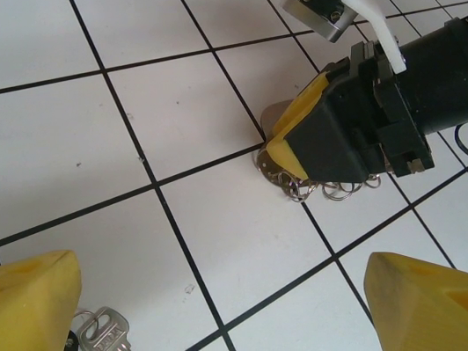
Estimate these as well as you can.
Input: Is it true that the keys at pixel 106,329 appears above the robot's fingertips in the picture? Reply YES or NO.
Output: NO
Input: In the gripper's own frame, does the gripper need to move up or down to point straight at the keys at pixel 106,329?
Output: down
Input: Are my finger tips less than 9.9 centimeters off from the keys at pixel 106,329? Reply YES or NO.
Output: NO
